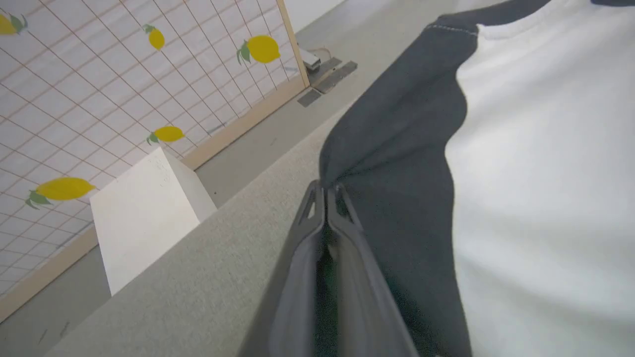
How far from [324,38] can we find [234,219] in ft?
2.98

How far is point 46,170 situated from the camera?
1.664 ft

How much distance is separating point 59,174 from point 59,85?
0.707ft

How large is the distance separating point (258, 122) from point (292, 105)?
127mm

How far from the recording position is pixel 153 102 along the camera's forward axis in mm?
569

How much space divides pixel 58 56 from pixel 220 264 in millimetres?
509

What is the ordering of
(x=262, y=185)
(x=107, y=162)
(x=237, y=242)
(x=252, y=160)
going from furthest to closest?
(x=252, y=160), (x=107, y=162), (x=262, y=185), (x=237, y=242)

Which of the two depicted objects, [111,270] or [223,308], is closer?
[223,308]

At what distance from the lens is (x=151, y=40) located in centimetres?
49.3

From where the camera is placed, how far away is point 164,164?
612mm

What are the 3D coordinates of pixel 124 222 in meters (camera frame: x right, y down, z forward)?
(-0.441, 0.122, 0.553)

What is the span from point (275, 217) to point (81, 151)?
1.895 feet

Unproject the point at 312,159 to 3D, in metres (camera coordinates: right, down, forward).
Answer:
(-0.004, -0.011, 0.266)

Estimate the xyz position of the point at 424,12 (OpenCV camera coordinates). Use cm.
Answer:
(41.3, -59.8, 90.7)

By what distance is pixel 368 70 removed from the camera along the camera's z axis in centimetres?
82.6

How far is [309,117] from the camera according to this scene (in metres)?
0.78

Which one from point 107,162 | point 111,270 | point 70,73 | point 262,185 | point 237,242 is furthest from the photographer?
point 107,162

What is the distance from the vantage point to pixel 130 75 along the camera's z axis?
50.7 centimetres

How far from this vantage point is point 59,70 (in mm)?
426

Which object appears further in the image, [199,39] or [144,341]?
[199,39]

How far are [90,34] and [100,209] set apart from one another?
40.2 cm

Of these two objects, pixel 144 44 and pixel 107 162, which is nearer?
pixel 144 44

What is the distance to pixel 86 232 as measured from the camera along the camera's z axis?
0.66 metres
